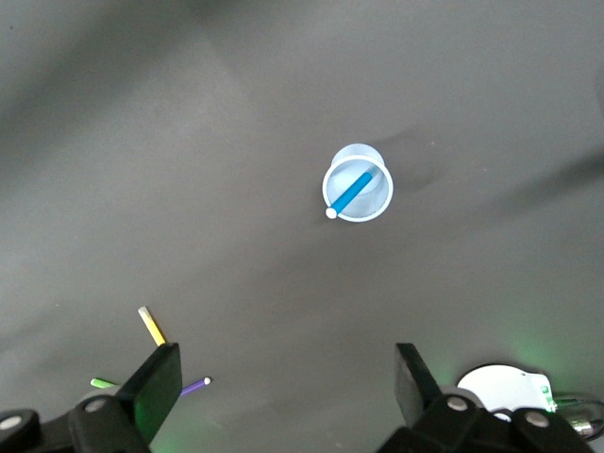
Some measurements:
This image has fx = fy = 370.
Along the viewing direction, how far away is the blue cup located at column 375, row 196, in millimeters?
Estimated at 531 millimeters.

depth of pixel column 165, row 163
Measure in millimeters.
Approximately 608 millimeters.

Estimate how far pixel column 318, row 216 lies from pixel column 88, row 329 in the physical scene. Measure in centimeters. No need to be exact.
Estimated: 59 centimeters.

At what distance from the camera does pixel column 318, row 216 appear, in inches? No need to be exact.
I'd say 24 inches.

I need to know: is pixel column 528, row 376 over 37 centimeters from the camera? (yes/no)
yes

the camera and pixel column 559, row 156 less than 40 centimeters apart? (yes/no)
no

